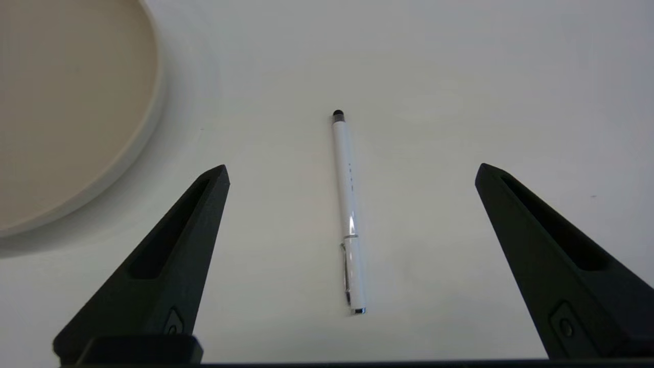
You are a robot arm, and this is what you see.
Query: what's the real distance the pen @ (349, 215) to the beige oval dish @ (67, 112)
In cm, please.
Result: 21.2 cm or so.
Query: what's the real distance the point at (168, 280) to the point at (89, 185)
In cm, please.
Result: 16.2 cm or so.
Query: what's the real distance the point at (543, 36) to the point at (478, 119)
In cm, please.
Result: 11.3 cm or so.
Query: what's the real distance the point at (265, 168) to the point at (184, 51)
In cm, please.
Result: 11.9 cm or so.
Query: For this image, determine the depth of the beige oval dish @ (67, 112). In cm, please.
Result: I'd estimate 23.1 cm.
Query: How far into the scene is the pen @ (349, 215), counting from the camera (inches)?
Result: It's 8.9 in away.
